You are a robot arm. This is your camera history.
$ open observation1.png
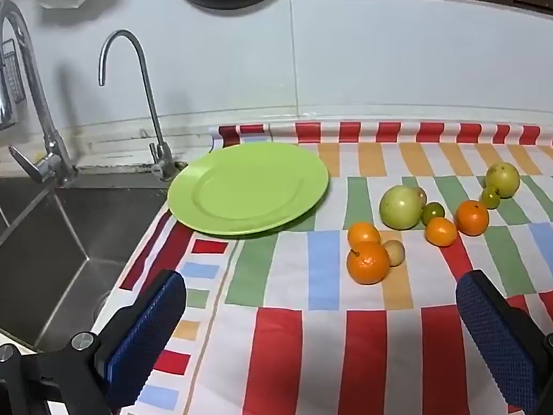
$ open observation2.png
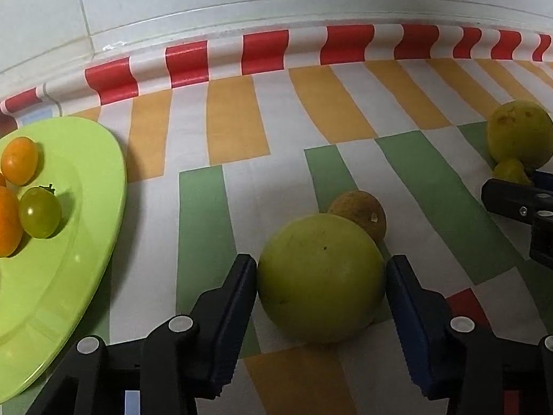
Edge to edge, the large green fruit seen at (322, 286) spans 4.4 cm.
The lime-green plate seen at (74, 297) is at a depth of 10.8 cm.
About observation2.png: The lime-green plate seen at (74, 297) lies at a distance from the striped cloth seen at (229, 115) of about 16.1 cm.
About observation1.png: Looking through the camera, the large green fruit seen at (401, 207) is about 35.2 cm away.
